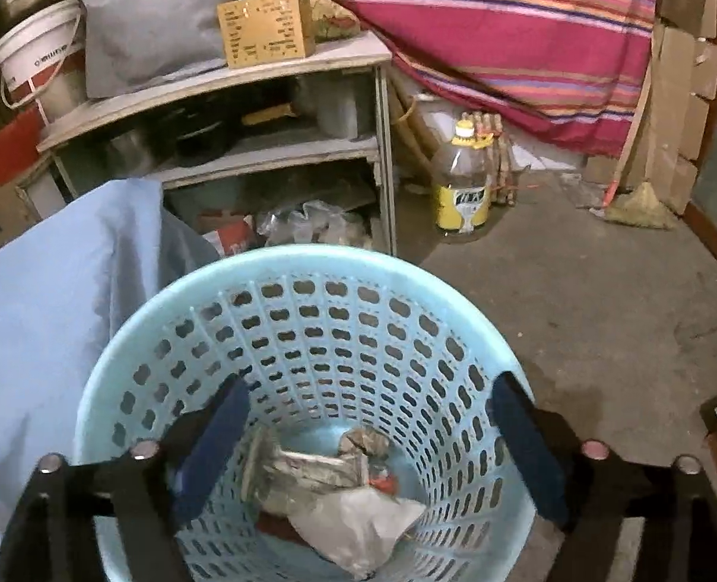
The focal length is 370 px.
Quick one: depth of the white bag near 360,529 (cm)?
25 centimetres.
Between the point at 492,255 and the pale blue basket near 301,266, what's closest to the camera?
The pale blue basket near 301,266.
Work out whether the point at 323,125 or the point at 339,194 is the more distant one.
The point at 339,194.
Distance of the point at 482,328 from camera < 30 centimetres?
Yes.
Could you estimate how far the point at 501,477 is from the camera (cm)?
16 centimetres.
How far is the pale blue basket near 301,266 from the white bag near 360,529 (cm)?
21 centimetres.
